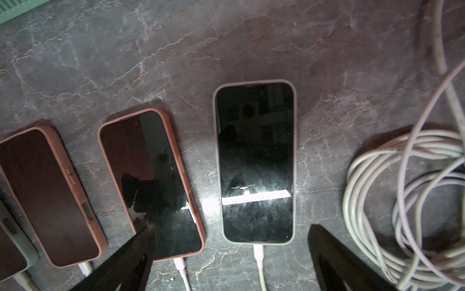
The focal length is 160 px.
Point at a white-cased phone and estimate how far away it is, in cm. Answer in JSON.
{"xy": [255, 161], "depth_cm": 15.4}
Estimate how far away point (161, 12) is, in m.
0.151
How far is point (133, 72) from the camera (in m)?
0.161
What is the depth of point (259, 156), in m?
0.153
